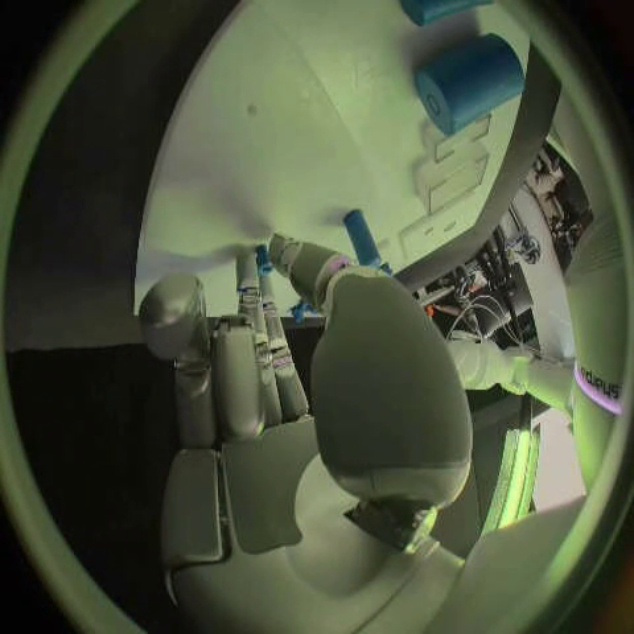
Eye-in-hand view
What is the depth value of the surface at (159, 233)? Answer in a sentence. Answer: The distance between the lens and the surface at (159, 233) is 8.1 cm.
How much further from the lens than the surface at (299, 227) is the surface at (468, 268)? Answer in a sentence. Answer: The surface at (468, 268) sits deeper in the scene than the surface at (299, 227), by 89.5 cm.
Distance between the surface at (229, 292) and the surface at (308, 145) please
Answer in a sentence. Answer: The distance separating the surface at (229, 292) and the surface at (308, 145) is roughly 13.8 cm.
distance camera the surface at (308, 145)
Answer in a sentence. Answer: The range from the camera to the surface at (308, 145) is 8.1 cm.
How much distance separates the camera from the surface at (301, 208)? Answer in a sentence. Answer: The z-distance from the camera to the surface at (301, 208) is 11.8 cm.
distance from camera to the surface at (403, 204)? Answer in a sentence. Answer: From the lens, the surface at (403, 204) is about 15.2 cm away.
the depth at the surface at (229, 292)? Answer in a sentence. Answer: The distance between the camera and the surface at (229, 292) comes out to 17.5 cm.
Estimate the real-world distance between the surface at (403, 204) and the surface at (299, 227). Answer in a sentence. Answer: The surface at (403, 204) and the surface at (299, 227) sit about 10.9 cm from each other.
